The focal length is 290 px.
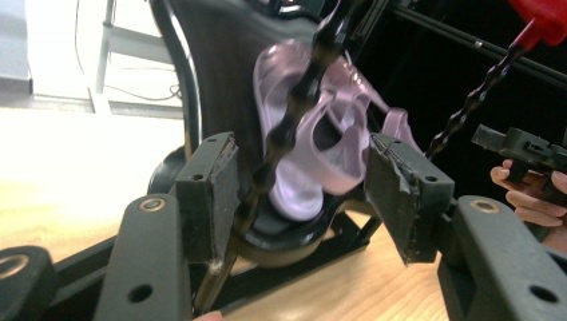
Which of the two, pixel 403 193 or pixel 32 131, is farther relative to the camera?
pixel 32 131

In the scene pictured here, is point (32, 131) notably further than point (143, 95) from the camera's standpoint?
No

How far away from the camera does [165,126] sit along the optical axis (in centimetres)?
44.4

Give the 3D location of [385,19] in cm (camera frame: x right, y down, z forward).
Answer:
(49.2, -67.9, 138.8)

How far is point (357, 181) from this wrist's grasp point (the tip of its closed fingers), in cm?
11.7

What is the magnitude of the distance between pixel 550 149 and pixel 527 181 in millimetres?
87

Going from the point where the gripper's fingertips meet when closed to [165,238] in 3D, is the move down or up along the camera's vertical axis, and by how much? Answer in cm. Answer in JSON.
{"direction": "down", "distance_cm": 2.1}

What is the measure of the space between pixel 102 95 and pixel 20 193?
1517mm

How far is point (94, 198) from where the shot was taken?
11.37 inches

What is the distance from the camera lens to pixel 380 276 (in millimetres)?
374

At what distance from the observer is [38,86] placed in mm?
1407

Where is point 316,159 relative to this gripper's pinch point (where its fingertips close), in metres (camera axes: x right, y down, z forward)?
(0.017, 0.004, 0.087)

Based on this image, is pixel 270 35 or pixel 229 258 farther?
pixel 270 35

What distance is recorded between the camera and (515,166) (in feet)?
1.202

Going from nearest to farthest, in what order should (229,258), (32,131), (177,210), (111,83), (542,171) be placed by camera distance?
(177,210), (229,258), (32,131), (542,171), (111,83)

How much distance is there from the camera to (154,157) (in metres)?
0.378

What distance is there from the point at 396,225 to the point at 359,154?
5.87 inches

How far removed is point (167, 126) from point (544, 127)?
3.973ft

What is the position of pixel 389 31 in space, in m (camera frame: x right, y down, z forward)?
(0.515, -0.626, 1.399)

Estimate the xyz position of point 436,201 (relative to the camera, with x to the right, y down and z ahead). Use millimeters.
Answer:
(40, 11, 75)

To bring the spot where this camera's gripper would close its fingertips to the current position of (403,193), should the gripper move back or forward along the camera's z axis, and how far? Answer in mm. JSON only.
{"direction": "back", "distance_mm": 26}

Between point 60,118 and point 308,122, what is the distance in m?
0.336

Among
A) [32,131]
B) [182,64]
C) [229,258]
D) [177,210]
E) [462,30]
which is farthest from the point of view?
[462,30]

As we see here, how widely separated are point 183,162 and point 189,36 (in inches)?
6.77

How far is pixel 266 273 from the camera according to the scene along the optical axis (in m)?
0.288

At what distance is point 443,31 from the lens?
1211 mm

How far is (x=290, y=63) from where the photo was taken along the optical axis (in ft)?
0.826
